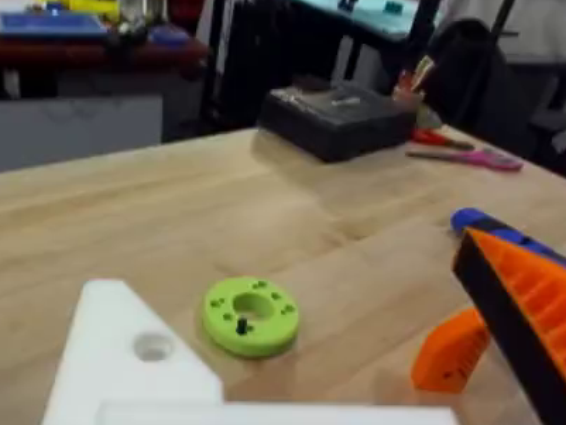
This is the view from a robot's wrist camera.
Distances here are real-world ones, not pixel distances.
Q1. Between the spot at pixel x=99, y=58 and the spot at pixel x=187, y=113, how far is it?
A1. 160.0 cm

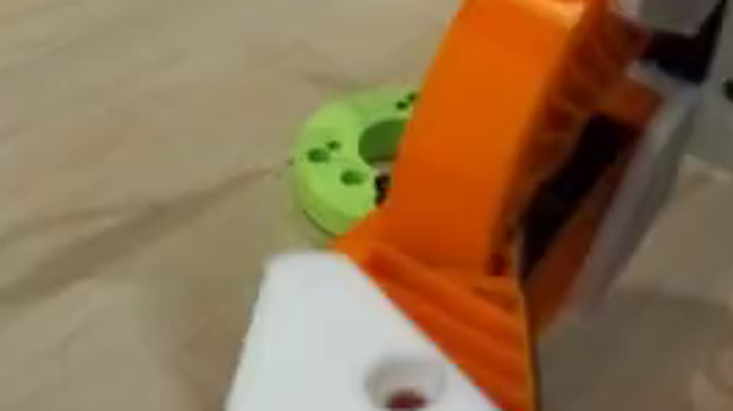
Q2. Between the spot at pixel x=511, y=92 and the wedge at x=489, y=119, how far is it?
A2. 0.5 cm

